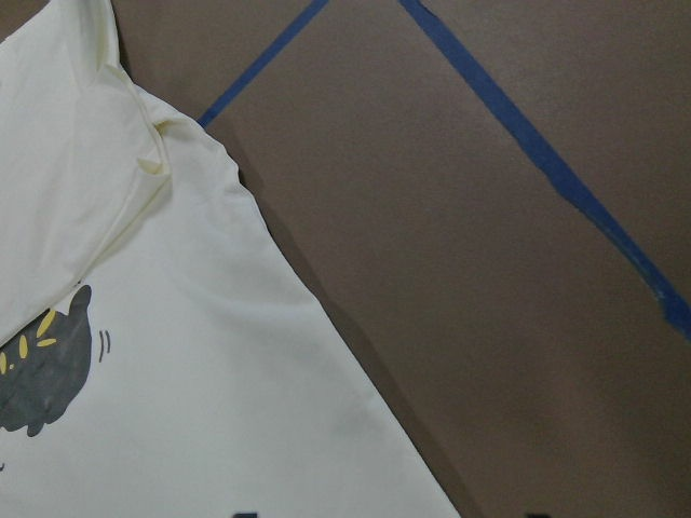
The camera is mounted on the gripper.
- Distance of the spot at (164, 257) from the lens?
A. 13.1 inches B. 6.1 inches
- A. 13.1 inches
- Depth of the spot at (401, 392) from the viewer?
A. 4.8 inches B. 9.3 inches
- B. 9.3 inches
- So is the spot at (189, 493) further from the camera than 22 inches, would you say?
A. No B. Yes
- A. No
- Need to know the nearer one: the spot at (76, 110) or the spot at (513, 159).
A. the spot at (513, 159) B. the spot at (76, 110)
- A. the spot at (513, 159)
